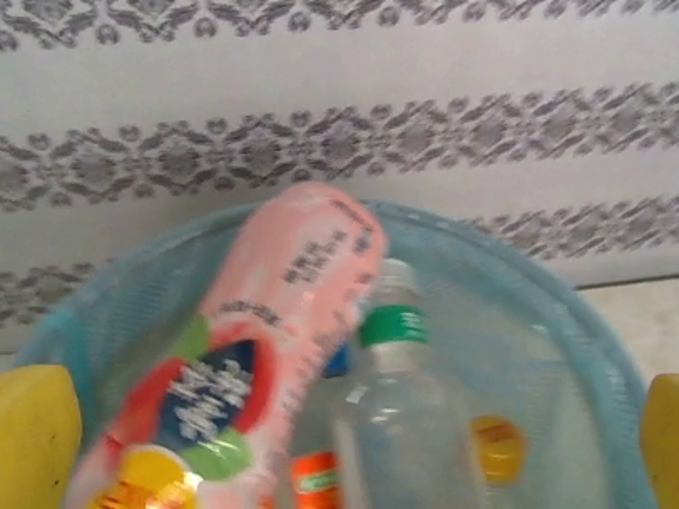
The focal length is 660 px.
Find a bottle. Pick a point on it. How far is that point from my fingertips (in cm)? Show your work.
Where the fingertips would meet: pixel (360, 403), depth ~ 9.4 cm
Bottle: pixel (412, 484), depth ~ 27.2 cm
Ahead = object depth - fingertip depth = 27.2 - 9.4 = 17.8 cm
Right of the fingertips ~ 2.3 cm
Down from the fingertips ~ 9.9 cm
Straight-line distance = sqrt(ahead**2 + right**2 + down**2) = sqrt(17.8**2 + 2.3**2 + 9.9**2) = 20.5 cm
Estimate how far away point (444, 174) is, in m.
0.54
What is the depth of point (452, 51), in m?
0.47
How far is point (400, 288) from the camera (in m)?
0.33
